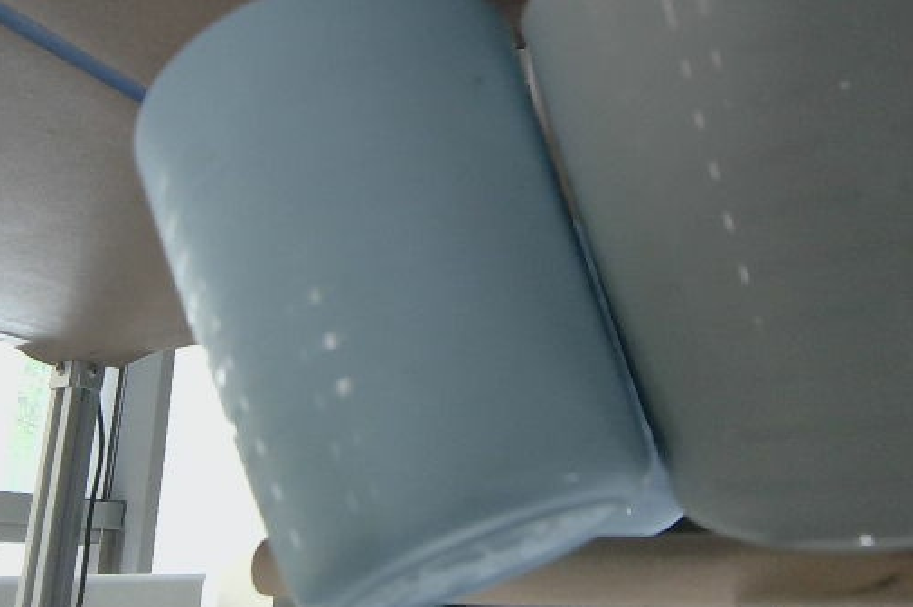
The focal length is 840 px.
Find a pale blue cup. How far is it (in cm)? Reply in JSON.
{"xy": [387, 282], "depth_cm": 12.2}
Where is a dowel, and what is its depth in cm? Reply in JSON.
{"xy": [785, 575], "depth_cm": 14.2}
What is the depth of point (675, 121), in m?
0.112
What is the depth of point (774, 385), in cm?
10.3
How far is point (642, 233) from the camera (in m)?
0.118
